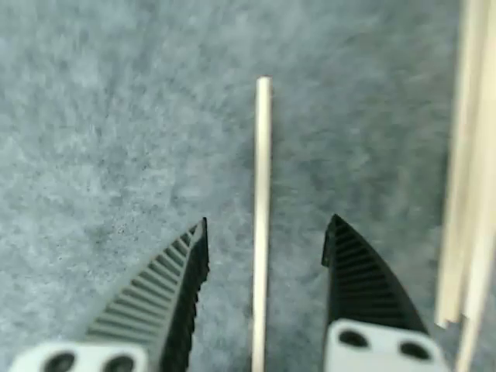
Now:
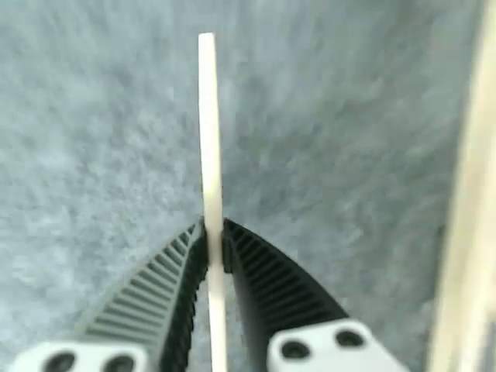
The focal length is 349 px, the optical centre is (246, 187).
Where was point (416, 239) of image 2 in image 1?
[427, 160]
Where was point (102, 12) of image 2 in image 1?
out of view
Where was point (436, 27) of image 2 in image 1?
out of view
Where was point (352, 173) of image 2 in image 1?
[366, 93]
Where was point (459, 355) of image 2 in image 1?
[467, 277]
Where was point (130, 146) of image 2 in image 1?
[153, 63]
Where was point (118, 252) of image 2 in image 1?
[141, 170]
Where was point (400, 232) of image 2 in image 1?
[411, 152]
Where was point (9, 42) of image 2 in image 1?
out of view
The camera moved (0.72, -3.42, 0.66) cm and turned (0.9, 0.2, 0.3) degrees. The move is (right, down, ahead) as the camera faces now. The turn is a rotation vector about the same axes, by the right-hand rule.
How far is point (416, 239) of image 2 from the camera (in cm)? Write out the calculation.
Match in image 1: (427, 160)
Lens distortion: small
Corrected for the turn = (427, 160) rotated by (-0.9, -0.2, -0.3) degrees = (425, 165)
Shift in y = 165 - 239 = -74 px
Pixels from centre = 165 - 187 = -22 px
Depth = (focal length * move down - pixels from centre * move ahead) / shift = (349 * (-3.42) - (-22) * 0.66) / (-74) = (-1193.58 - (-14.52)) / (-74) = -1179.06 / (-74) = 15.9 cm
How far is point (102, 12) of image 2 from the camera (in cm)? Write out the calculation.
Match in image 1: out of view, so can't triangulate
Depth by eye ~ 13.2 cm
